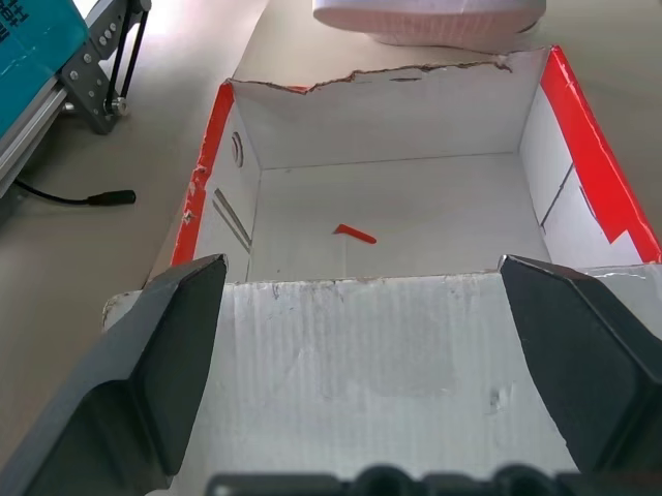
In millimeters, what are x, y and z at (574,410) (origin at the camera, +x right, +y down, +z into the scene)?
(45, 30, 75)

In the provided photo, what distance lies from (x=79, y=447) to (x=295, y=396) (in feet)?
0.31

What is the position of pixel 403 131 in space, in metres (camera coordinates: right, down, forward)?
(0.051, -0.082, 0.284)

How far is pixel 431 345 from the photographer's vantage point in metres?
0.14

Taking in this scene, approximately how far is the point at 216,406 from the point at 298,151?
0.20m

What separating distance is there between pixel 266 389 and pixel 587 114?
0.638 feet

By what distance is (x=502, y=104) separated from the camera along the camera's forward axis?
26.3cm

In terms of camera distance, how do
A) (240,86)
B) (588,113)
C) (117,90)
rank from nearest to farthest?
(588,113)
(240,86)
(117,90)

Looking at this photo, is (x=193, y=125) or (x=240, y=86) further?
(x=193, y=125)

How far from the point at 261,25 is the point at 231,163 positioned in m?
0.26

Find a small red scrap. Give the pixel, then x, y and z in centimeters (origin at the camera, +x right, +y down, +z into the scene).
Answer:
(355, 234), at (1.7, -1.1, 27.4)

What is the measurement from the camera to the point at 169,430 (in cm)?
6.9

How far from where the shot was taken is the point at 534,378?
89 mm

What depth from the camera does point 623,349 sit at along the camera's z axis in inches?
2.48

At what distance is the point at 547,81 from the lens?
0.769 feet

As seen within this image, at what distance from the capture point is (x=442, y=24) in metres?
0.32

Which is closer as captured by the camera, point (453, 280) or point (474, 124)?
point (453, 280)

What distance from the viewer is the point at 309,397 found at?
0.14 m
